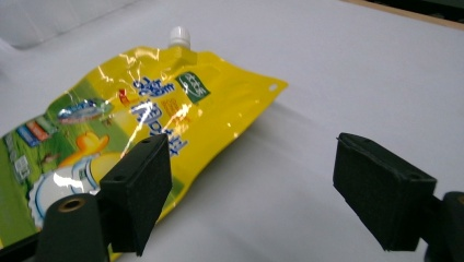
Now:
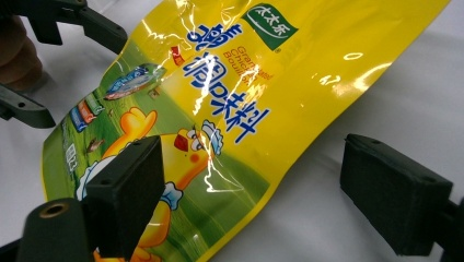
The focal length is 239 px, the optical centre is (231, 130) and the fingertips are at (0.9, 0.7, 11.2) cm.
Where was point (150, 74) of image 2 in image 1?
[98, 107]
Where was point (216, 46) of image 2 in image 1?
[156, 96]
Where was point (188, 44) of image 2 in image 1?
[133, 89]
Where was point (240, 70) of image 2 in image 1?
[171, 114]
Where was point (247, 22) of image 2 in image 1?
[179, 83]
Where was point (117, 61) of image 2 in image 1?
[69, 93]
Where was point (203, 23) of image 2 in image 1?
[146, 75]
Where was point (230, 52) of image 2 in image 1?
[165, 101]
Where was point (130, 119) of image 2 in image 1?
[86, 140]
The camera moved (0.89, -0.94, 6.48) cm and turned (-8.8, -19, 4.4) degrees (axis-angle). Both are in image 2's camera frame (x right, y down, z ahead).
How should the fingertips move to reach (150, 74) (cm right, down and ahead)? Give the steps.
In image 1: (98, 107)
Lens distortion: small
Corrected for the turn = (98, 107) rotated by (8.8, 19, -4.4) degrees = (184, 80)
Shift in x = 184 - 150 = 34 px
Pixels from centre = 184 - 231 = -47 px
Depth = (focal length * move right - pixels from centre * move ahead) / shift = (239 * 0.89 - (-47) * 6.48) / 34 = (212.71 - (-304.56)) / 34 = 517.27 / 34 = 15.2 cm
Right of the camera = (x - centre x) * depth / focal length = (150 - 231) * 15.2 / 239 = -5.2 cm
Down from the camera = (y - centre y) * depth / focal length = (74 - 130) * 15.2 / 239 = -3.6 cm
From the fingertips = (right, down, depth) - fingertips = (-5.2, -3.6, 15.2) - (0.9, 0.7, 11.2) = (-6.1, -4.3, 4.0) cm
Is that point where the fingertips would close? no
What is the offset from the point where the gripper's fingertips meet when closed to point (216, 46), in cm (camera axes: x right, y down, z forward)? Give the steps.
In image 1: (156, 96)
Lens distortion: small
Corrected for the turn = (156, 96) rotated by (8.8, 19, -4.4) degrees = (233, 63)
Shift in x = 233 - 216 = 17 px
Pixels from centre = 233 - 231 = 2 px
Depth = (focal length * move right - pixels from centre * move ahead) / shift = (239 * 0.89 - 2 * 6.48) / 17 = (212.71 - 12.96) / 17 = 199.75 / 17 = 11.8 cm
Right of the camera = (x - centre x) * depth / focal length = (216 - 231) * 11.8 / 239 = -0.7 cm
Down from the camera = (y - centre y) * depth / focal length = (46 - 130) * 11.8 / 239 = -4.1 cm
From the fingertips = (right, down, depth) - fingertips = (-0.7, -4.1, 11.8) - (0.9, 0.7, 11.2) = (-1.6, -4.8, 0.6) cm
Is that point where the fingertips would close? no
